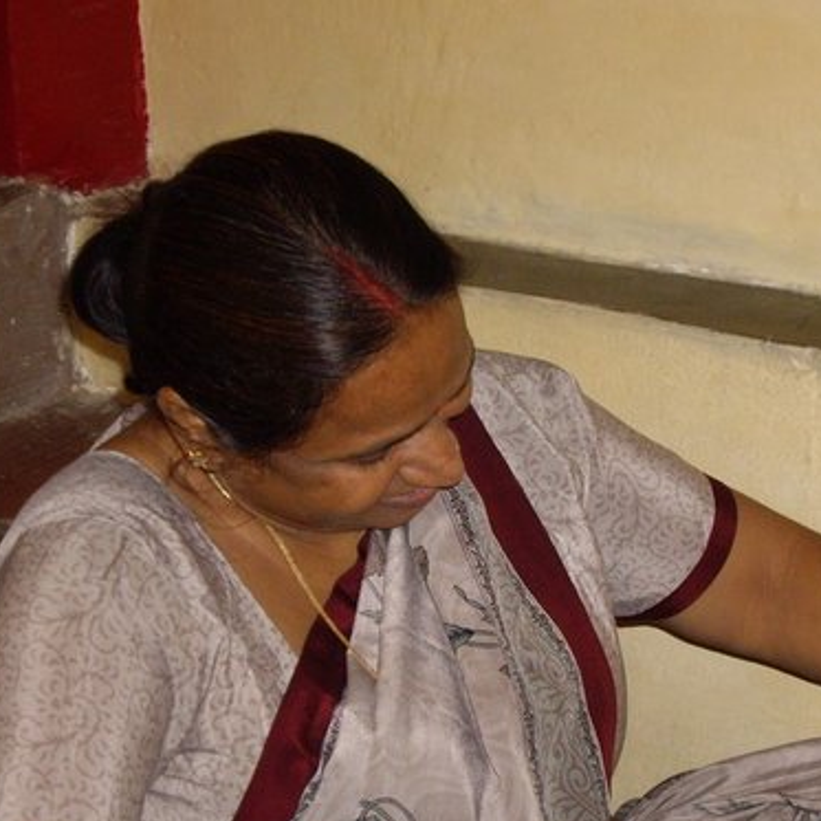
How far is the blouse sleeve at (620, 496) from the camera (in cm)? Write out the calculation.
Endpoints: (474, 379), (727, 560)
Physical span ~ 18.7 cm
Span in pixels = sqrt((727 - 474)**2 + (560 - 379)**2) = 311 px
Focal length ~ 2680 px
Depth = focal length * physical span / span in pixels = 2680 * 18.7 / 311 = 161.1 cm
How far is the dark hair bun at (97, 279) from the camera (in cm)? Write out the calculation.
Endpoints: (125, 212), (113, 344)
Physical span ~ 7.6 cm
Span in pixels = sqrt((125 - 113)**2 + (344 - 212)**2) = 133 px
Depth = focal length * physical span / span in pixels = 2680 * 7.6 / 133 = 153.1 cm
